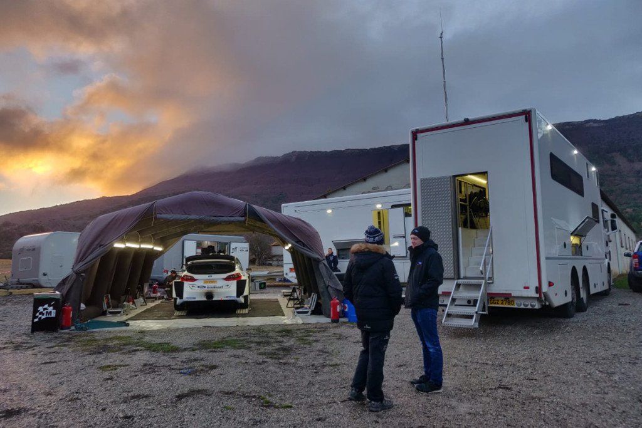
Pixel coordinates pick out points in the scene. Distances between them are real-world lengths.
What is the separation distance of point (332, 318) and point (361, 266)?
583 centimetres

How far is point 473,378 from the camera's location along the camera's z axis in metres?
5.27

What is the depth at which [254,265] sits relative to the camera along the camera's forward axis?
46875 millimetres

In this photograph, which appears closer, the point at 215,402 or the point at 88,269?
the point at 215,402

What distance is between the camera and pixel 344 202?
15.8m

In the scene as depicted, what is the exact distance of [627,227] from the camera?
1423 inches

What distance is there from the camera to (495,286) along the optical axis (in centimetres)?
774

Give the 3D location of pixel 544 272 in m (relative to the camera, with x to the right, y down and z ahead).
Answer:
(3.62, 0.94, 7.40)

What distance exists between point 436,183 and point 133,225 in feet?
20.2

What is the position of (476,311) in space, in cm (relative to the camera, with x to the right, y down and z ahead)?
(249, 155, 731)

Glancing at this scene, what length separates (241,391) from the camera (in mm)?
4820

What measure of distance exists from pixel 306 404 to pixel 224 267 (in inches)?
292

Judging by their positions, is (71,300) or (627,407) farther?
(71,300)

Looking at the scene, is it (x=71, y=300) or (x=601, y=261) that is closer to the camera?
(x=71, y=300)

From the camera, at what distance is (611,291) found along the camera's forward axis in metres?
15.7

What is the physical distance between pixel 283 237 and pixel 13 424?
6914 mm

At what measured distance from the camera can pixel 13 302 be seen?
1494 centimetres

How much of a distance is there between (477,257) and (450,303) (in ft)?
4.49

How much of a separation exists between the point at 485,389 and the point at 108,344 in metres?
5.88

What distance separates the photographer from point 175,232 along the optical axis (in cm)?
1485

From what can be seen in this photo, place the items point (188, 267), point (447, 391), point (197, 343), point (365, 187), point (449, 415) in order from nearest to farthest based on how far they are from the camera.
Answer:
point (449, 415) < point (447, 391) < point (197, 343) < point (188, 267) < point (365, 187)

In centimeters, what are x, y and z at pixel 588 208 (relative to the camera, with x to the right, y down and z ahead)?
(662, -12, 1132)

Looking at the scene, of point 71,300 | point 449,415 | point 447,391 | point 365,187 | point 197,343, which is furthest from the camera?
point 365,187
